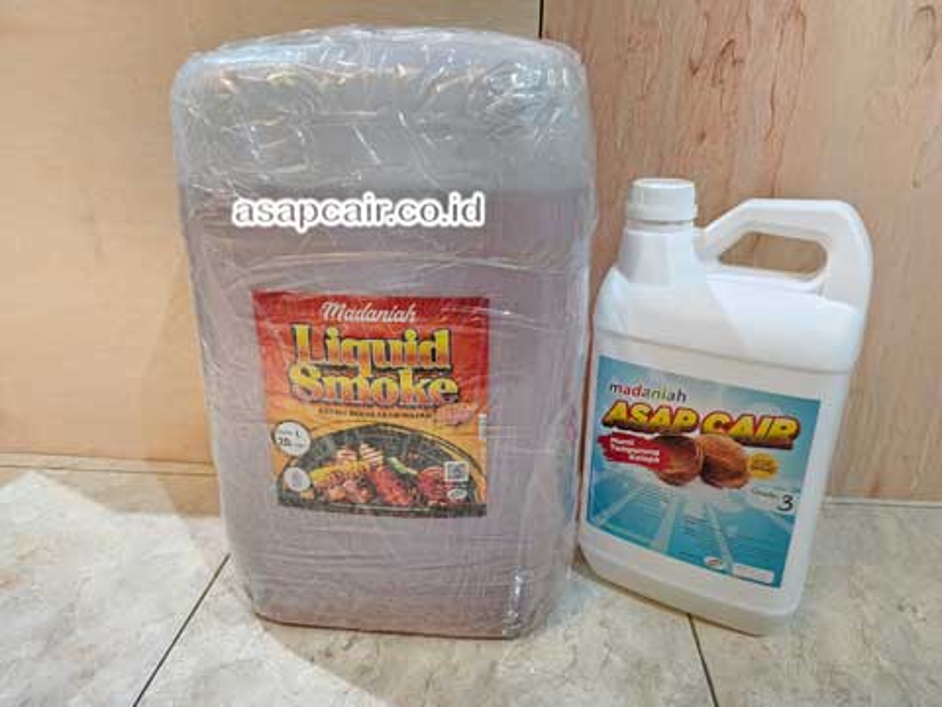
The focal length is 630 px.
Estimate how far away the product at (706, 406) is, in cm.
49.7
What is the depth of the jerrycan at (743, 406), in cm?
49.7
